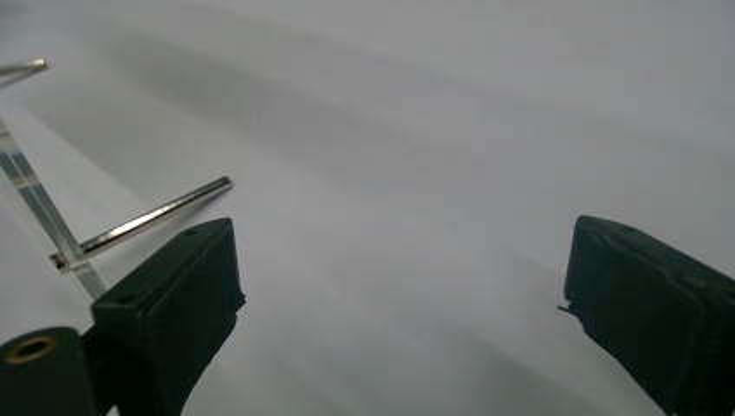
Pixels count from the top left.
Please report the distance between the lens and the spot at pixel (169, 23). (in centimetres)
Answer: Depth: 31.4 centimetres.
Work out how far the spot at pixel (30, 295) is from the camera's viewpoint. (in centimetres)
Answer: 14.3 centimetres from the camera.
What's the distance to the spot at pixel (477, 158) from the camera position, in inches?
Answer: About 7.0 inches from the camera.
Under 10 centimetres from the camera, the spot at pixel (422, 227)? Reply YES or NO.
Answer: NO
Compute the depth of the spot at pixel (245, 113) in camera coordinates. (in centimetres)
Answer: It's about 21.5 centimetres away.
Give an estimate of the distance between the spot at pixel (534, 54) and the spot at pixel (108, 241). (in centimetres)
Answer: The distance is about 25.3 centimetres.
